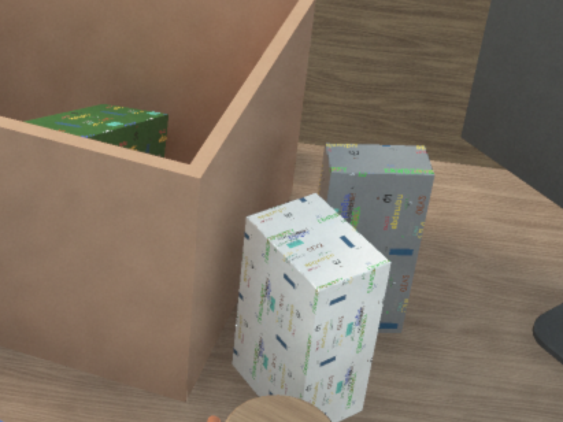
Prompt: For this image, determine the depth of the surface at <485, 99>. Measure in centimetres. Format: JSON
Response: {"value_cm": 103.1}

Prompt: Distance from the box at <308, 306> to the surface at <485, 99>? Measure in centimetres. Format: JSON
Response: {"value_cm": 35.3}

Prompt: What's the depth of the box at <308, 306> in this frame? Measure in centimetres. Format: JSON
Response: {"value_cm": 77.6}

